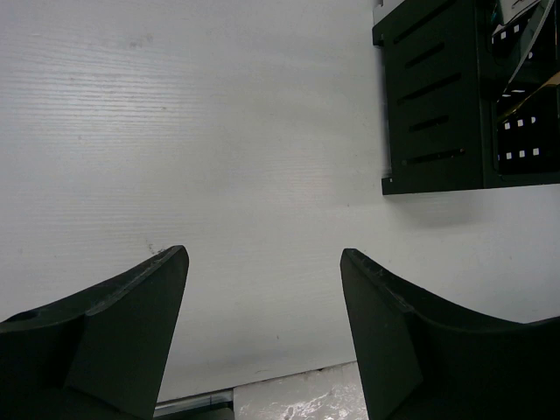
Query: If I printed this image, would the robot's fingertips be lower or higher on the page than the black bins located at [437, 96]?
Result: The robot's fingertips are lower in the image.
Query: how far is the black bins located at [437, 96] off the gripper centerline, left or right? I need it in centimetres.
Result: Estimate: 14.5 centimetres to the right.
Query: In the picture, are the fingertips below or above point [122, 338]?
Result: In the picture, the fingertips are above point [122, 338].
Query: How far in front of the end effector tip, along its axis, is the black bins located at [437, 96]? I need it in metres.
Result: Still 0.185 metres.
